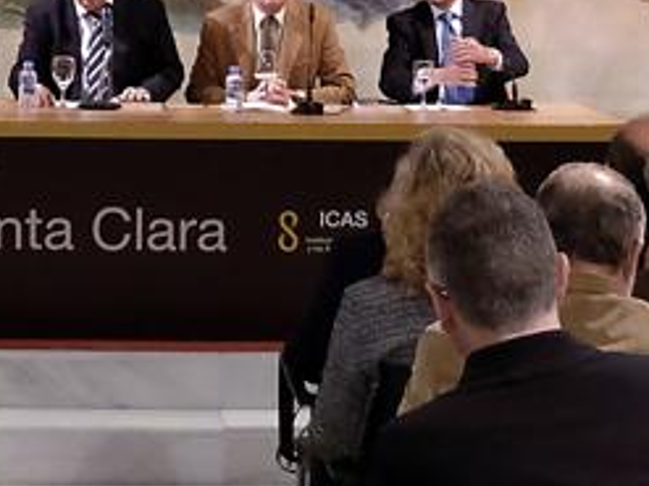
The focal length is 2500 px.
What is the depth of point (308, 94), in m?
7.62
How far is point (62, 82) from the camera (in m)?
7.78
